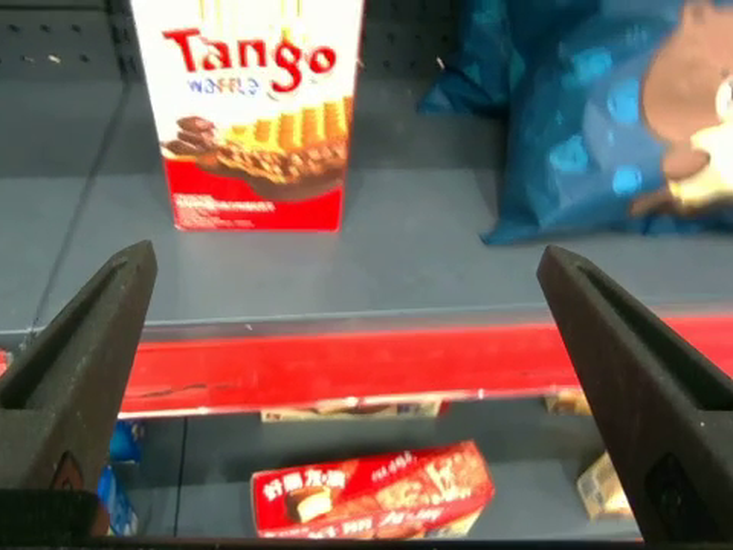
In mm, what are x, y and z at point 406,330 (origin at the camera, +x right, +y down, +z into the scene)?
(20, 29, 260)

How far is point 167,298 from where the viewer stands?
25.1 centimetres

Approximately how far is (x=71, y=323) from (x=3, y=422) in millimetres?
23

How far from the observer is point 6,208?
28.7 cm

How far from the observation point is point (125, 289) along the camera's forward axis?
98 millimetres

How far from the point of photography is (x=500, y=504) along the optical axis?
649 mm

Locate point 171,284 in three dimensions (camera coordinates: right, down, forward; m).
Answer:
(-0.104, 0.005, 0.258)

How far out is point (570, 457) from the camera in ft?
2.326

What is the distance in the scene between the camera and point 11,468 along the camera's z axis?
5.9 centimetres

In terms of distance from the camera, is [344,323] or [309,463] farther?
[309,463]

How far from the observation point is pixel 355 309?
0.260 m

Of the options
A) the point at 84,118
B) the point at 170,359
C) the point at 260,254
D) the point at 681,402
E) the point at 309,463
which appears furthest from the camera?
the point at 309,463

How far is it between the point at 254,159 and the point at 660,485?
0.744ft

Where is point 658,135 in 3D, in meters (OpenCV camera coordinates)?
(0.153, -0.074, 0.278)

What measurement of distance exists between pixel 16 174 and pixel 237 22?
209 mm

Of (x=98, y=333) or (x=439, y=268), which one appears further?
(x=439, y=268)

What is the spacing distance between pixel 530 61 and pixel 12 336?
1.107ft

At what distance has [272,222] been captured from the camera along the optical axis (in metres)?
0.292

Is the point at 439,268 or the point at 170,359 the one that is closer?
the point at 170,359

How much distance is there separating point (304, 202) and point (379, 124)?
0.153 metres

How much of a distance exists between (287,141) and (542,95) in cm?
15.5

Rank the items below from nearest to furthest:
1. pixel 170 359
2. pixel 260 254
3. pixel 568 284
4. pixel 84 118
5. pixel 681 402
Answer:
pixel 681 402, pixel 568 284, pixel 170 359, pixel 260 254, pixel 84 118

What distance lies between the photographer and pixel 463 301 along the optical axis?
0.272m
